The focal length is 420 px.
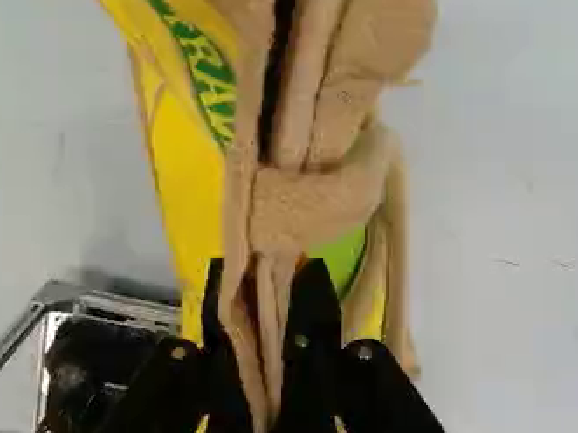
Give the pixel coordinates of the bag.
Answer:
(184,135)

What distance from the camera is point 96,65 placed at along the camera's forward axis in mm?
561

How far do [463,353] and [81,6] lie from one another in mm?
845

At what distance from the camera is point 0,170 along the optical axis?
2.012 feet

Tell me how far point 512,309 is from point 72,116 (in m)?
0.795

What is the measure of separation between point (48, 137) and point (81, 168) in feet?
0.216

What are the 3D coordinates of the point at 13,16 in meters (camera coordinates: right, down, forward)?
(-0.382, -0.276, 0.529)

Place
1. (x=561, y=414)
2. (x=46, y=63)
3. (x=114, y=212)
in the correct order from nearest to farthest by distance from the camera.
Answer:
(x=46, y=63) < (x=114, y=212) < (x=561, y=414)

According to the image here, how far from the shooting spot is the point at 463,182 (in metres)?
0.668

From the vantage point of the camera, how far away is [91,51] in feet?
1.817

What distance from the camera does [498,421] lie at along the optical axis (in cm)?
86.5

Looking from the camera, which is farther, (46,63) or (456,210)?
(456,210)

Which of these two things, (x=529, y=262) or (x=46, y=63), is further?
(x=529, y=262)

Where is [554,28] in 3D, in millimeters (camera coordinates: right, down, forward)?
(373, -266, 582)

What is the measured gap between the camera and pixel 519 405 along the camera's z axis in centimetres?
85.2

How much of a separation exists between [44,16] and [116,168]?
0.232 metres

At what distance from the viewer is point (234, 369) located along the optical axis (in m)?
0.123

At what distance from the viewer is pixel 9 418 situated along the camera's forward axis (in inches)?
31.32
